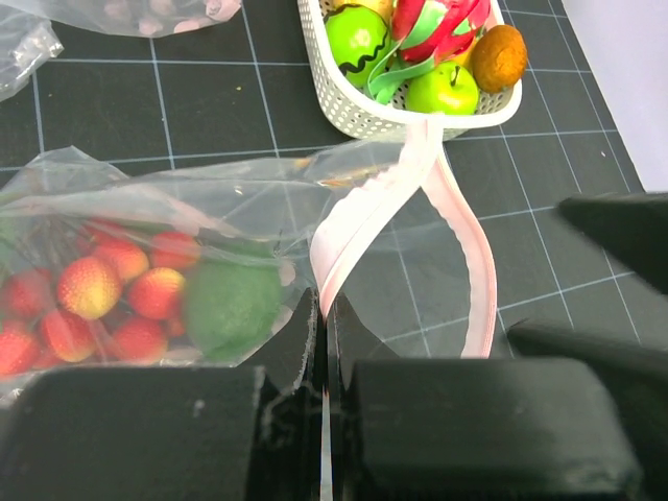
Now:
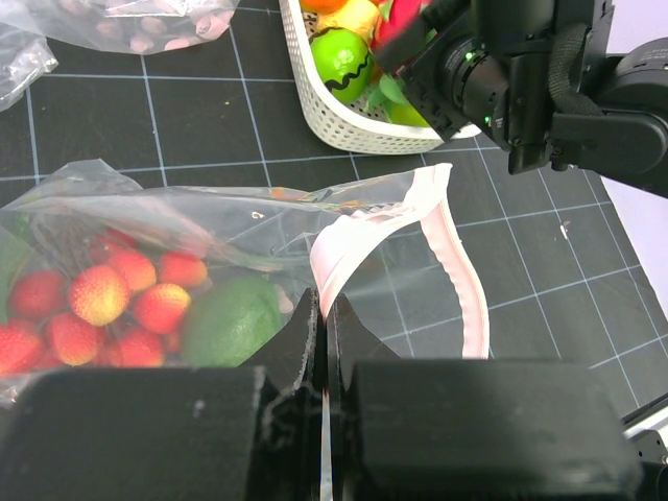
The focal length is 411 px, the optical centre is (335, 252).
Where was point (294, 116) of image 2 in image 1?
[309, 102]
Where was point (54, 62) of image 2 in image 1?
[59, 46]
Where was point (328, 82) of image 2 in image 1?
[343, 65]
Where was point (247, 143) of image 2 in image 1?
[260, 131]
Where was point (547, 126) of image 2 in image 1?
moved
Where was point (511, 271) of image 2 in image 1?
[535, 267]
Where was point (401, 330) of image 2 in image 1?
[417, 327]
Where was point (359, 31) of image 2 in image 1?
[377, 8]
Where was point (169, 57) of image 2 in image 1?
[179, 40]
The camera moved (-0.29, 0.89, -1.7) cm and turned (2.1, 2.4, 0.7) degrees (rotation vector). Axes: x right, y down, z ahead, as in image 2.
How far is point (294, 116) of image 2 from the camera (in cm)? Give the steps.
Match in image 1: (309, 102)
Lens distortion: small
With the camera's turn undone = (309, 102) rotated by (-2.1, -2.4, -0.7) degrees = (290, 119)
Parallax in x = 290 - 294 = -4 px, too small to triangulate
Depth ~ 47.9 cm
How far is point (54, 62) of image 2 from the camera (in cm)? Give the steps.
Match in image 1: (59, 46)
Lens distortion: small
With the camera's turn undone = (59, 46) rotated by (-2.1, -2.4, -0.7) degrees = (36, 62)
Parallax in x = 36 - 54 = -18 px
Pixels from centre = 36 - 335 = -299 px
Depth = (focal length * move right - pixels from centre * move ahead) / parallax = (411 * (-0.29) - (-299) * (-1.7)) / (-18) = (-119.19 - 508.3) / (-18) = -627.49 / (-18) = 34.9 cm
